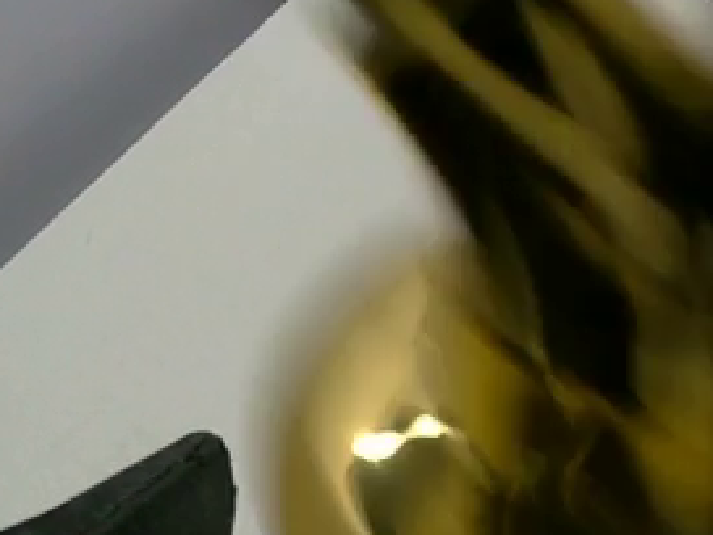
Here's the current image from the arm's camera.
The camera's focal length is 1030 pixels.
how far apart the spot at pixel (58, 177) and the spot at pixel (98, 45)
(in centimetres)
I'd say 6.0 cm.
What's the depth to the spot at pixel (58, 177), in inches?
About 18.9 in.
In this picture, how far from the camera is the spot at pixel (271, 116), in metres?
That's 0.470 m.
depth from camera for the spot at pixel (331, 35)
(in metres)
Looks like 0.505 m.
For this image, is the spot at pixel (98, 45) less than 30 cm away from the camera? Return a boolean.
False
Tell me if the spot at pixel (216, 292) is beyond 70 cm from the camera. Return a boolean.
False
